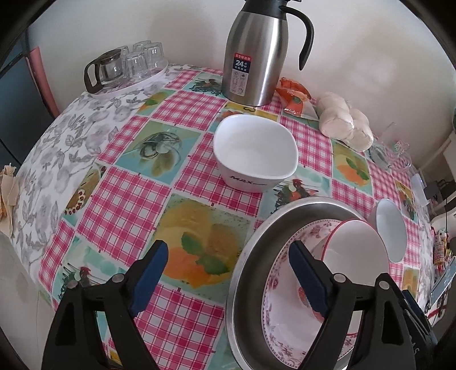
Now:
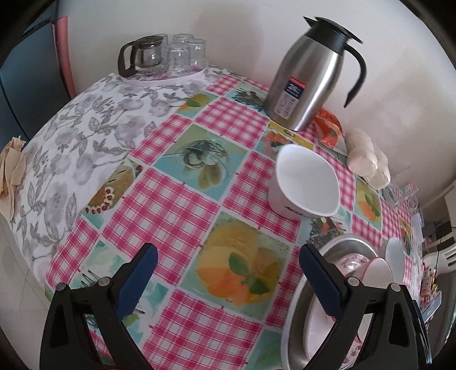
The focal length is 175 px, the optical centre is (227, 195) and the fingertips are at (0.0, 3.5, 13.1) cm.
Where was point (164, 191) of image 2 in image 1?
[123, 184]
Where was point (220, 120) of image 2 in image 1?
[175, 111]
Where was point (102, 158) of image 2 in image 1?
[76, 167]
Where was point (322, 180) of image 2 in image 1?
[279, 145]
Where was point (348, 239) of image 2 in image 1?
[315, 203]
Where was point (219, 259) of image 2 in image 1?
[172, 240]
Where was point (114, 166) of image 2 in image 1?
[85, 171]
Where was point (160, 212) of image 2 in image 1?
[120, 203]
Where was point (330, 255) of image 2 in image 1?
[288, 223]
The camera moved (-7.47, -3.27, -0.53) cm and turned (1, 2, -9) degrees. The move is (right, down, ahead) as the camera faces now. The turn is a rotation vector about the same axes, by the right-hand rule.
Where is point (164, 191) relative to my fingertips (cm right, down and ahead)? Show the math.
Match in image 1: (123, 184)
Lens distortion: too large to triangulate
Depth ≈ 23.5 cm
Right of the camera ≈ -8.8 cm
Down from the camera ≈ -0.7 cm
Offset = (right, down, depth) - fingertips = (-8.8, -0.7, 23.5) - (0.0, 3.5, 13.1) = (-8.8, -4.2, 10.4) cm
If I closed now, would that point be between the fingertips? no
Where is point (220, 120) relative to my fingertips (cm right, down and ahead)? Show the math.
Match in image 1: (175, 111)
Lens distortion: too large to triangulate
Depth ≈ 32.0 cm
Right of the camera ≈ -1.4 cm
Down from the camera ≈ -14.8 cm
Offset = (right, down, depth) - fingertips = (-1.4, -14.8, 32.0) - (0.0, 3.5, 13.1) = (-1.4, -18.3, 18.9) cm
If I closed now, would that point be between the fingertips? no
